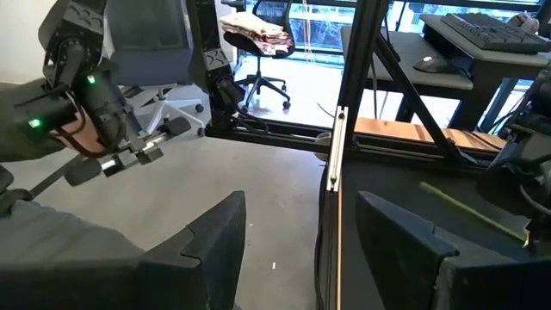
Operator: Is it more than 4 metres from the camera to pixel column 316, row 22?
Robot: no
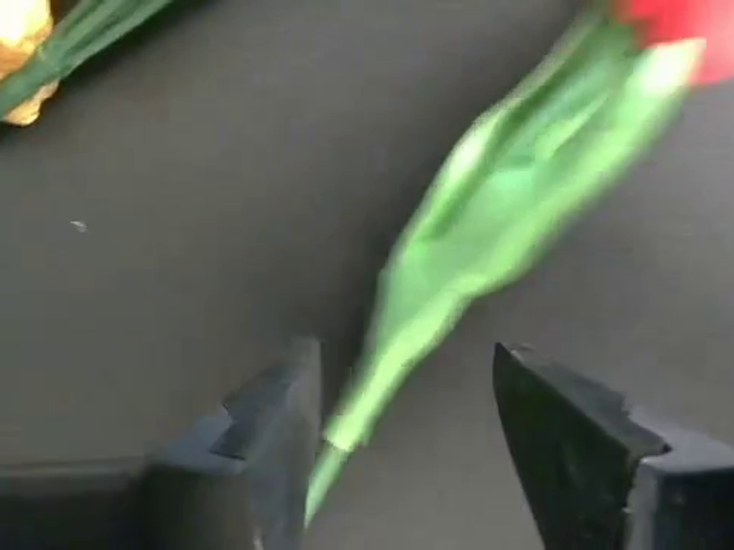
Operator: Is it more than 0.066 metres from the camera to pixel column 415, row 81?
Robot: yes
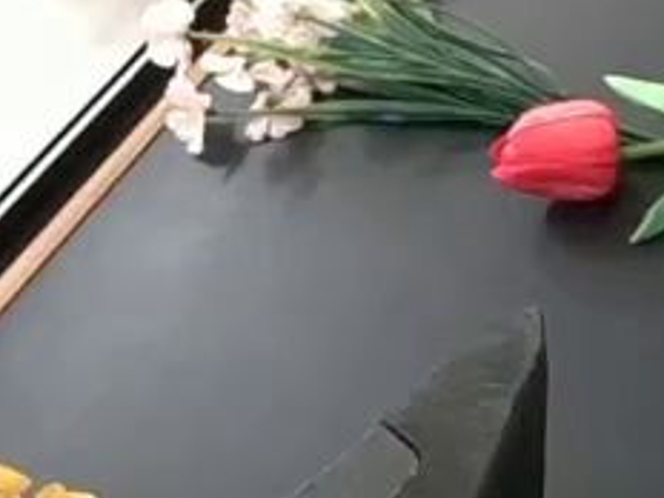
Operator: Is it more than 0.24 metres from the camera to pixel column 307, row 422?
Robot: yes
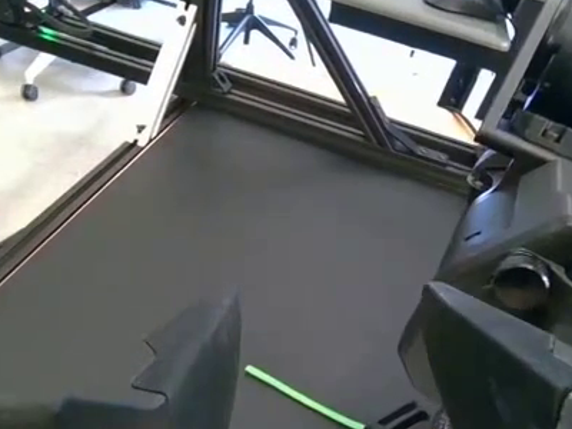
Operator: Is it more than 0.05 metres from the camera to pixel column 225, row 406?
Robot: yes
